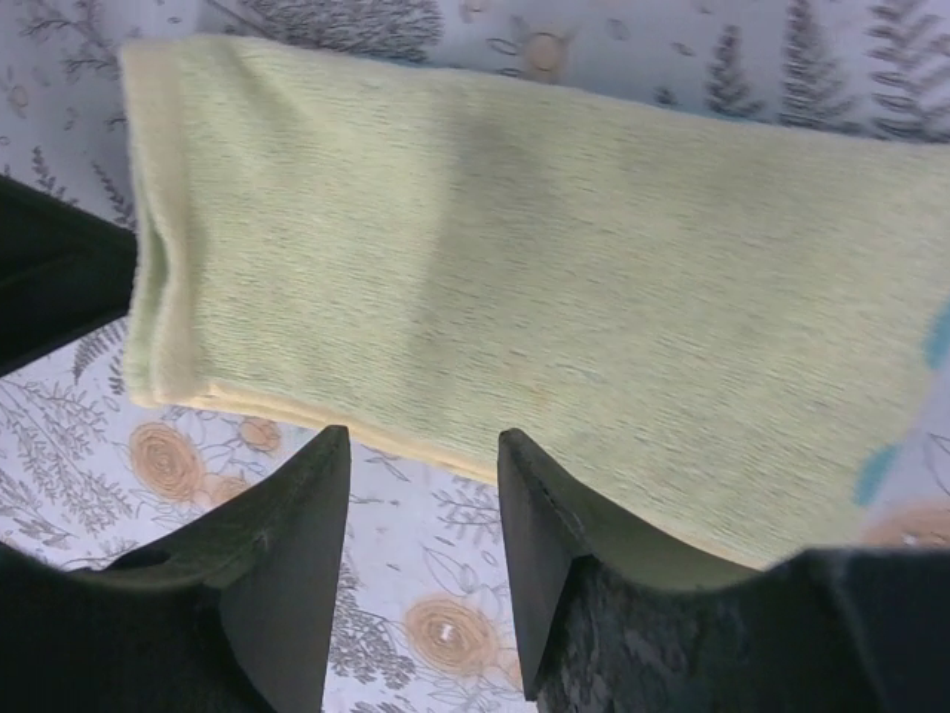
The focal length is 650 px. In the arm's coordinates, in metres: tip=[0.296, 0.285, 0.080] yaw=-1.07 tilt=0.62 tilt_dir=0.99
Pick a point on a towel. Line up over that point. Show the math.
Towel: pixel (465, 253)
Spot straight below the gripper: (491, 351)
Error right in the image ≈ -0.008 m
Error up in the image ≈ 0.032 m
Image right, in the arm's axes = (cos(yaw), sin(yaw)) = (cos(-1.07), sin(-1.07)) = (0.480, -0.877)
Image up, in the arm's axes = (-sin(yaw), cos(yaw)) = (0.877, 0.480)
Move = error right × image right + error up × image up = -0.008 × (0.480, -0.877) + 0.032 × (0.877, 0.480) = (0.024, 0.022) m
New position = tip + move = (0.296, 0.285) + (0.024, 0.022) = (0.320, 0.307) m
Distance to move = √(0.024² + 0.022²) = 0.033 m
Lined up already (within 0.02 m)? 0.033 ≥ 0.02, so no
